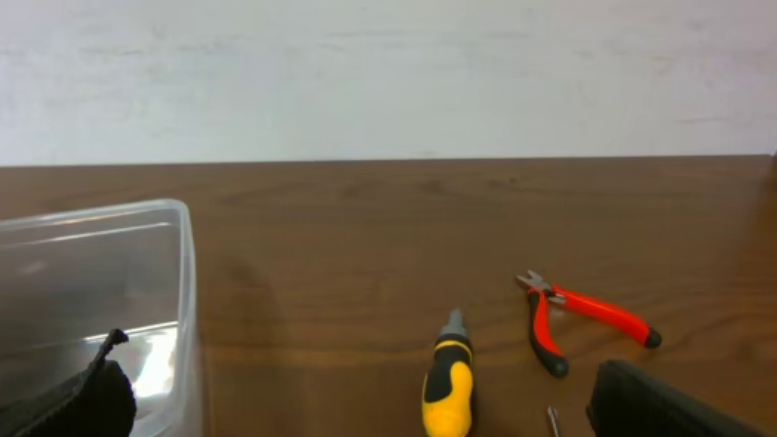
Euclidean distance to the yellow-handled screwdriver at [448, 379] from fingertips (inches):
8
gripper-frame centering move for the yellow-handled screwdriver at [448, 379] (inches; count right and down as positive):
(2, 5)
